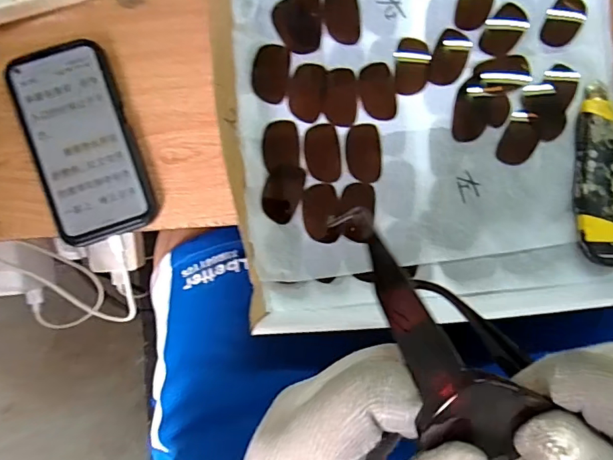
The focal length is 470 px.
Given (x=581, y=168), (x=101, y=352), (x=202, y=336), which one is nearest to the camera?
(x=581, y=168)

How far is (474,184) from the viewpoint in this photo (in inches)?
15.50

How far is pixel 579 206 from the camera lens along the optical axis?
0.370m

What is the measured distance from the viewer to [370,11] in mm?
411

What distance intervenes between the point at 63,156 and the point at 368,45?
27.7 centimetres

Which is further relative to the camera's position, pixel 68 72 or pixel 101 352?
pixel 101 352

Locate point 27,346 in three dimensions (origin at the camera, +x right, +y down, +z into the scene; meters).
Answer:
(-0.382, 0.167, 0.767)

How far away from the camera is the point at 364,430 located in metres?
0.149

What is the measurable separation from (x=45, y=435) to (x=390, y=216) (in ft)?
2.157

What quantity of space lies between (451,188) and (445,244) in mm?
49

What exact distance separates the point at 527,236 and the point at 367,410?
296mm

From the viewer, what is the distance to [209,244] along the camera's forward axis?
0.459 metres

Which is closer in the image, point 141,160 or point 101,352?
point 141,160

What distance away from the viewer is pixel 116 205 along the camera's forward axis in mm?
444

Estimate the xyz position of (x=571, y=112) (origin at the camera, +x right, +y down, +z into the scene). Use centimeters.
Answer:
(23.5, -10.4, 37.9)

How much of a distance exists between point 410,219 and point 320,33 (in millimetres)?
179

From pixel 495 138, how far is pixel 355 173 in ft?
0.416

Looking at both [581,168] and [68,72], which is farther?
[68,72]

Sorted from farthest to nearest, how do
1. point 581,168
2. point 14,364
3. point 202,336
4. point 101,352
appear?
point 101,352 > point 14,364 > point 202,336 > point 581,168

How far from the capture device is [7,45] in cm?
46.9

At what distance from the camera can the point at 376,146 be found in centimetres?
40.8

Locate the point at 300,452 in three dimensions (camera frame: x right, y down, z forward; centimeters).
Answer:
(0.0, 7.1, 15.4)

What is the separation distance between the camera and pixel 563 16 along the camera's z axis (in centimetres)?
38.4
